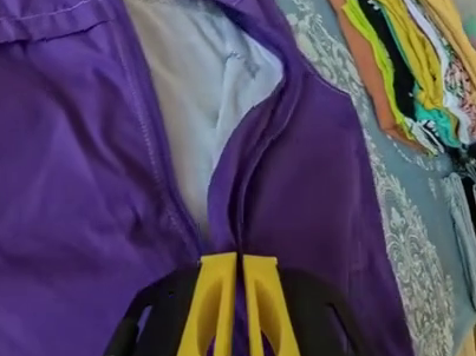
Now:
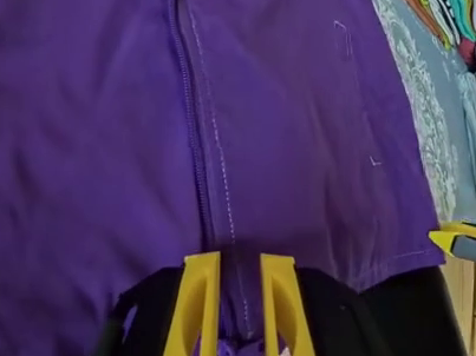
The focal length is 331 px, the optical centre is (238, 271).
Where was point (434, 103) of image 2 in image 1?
[427, 248]
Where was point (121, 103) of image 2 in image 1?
out of view
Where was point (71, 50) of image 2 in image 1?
out of view
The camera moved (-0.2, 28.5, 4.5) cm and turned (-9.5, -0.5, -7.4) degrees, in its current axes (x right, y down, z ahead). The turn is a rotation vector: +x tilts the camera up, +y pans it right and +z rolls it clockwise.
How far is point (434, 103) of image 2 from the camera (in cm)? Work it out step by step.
Same point in image 1: (427, 248)
Lens distortion: too large to triangulate
Depth ≈ 63.8 cm
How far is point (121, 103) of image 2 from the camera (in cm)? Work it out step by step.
Same point in image 1: out of view, so can't triangulate
Depth ≈ 18.4 cm
